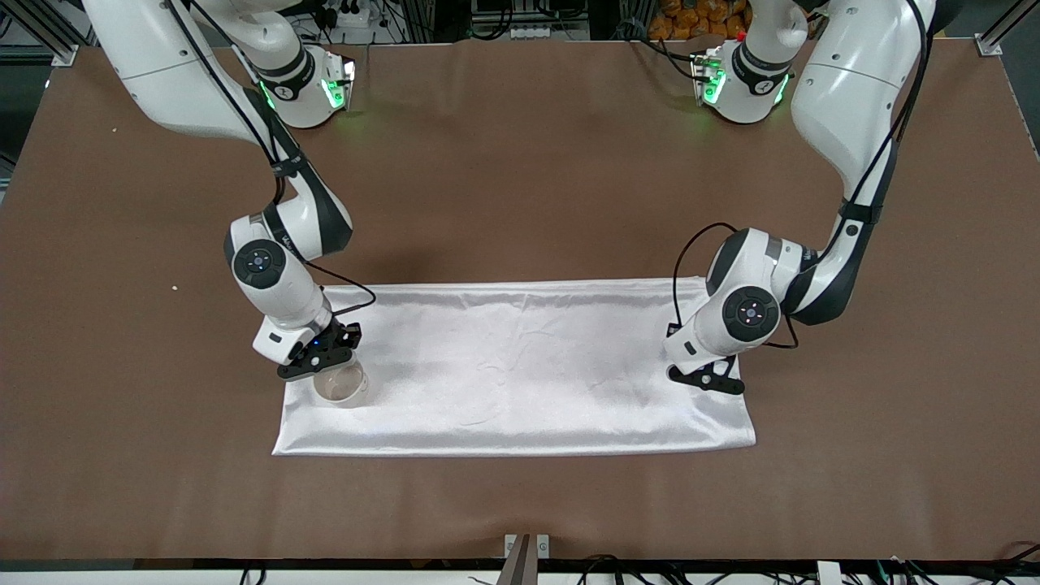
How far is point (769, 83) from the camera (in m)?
1.16
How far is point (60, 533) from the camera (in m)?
0.98
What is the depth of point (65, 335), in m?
1.11
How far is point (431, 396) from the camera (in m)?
1.05
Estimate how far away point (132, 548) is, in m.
0.97
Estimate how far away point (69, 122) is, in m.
1.31
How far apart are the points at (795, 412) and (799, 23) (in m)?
0.74
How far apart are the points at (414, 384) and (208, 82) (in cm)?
62.0
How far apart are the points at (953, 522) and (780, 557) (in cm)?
31.5
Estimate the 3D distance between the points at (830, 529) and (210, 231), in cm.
137.5
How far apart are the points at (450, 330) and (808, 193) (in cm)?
84.3
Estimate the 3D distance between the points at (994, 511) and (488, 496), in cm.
91.0
